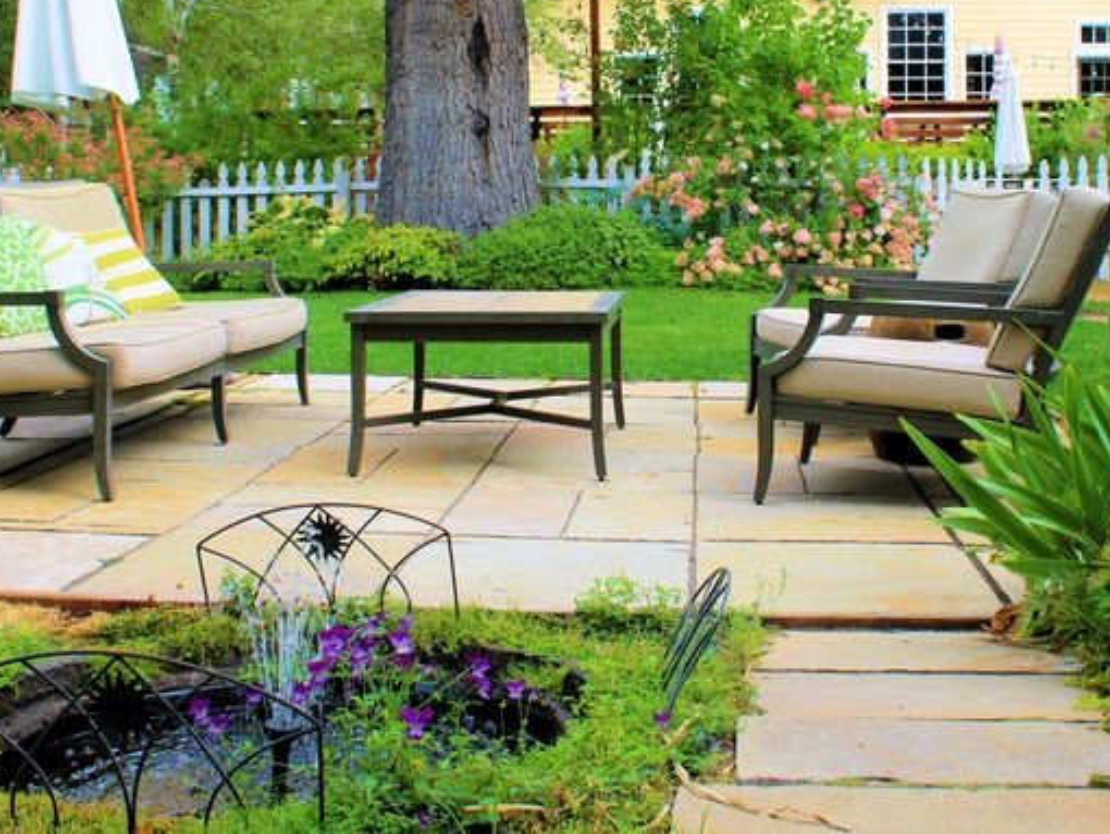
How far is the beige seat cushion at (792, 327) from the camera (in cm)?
480.1
